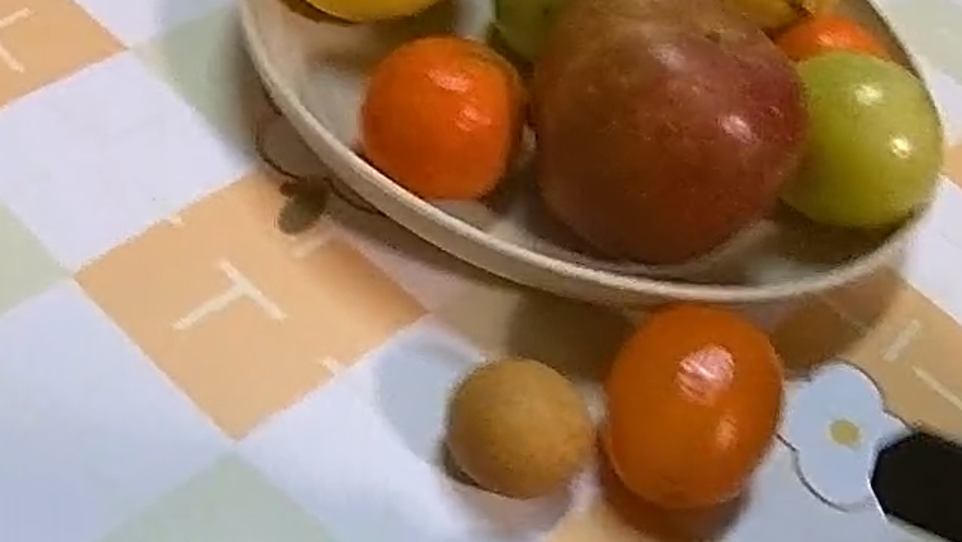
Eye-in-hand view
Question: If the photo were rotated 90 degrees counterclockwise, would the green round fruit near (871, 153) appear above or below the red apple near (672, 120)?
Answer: Above

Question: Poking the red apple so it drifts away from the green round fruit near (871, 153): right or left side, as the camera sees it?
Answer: Right

